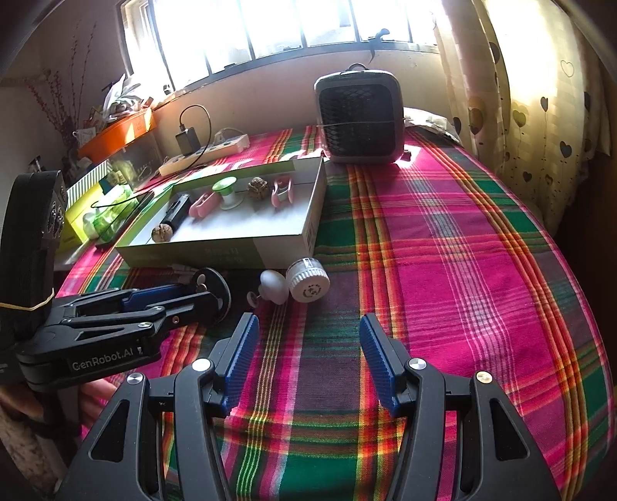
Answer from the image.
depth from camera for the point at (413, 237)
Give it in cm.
18.9 cm
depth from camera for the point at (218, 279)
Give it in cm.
16.8 cm
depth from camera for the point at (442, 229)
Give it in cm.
18.9 cm
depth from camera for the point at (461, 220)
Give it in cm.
19.2 cm
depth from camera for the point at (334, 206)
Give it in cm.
24.2 cm
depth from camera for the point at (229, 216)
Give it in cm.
26.8 cm
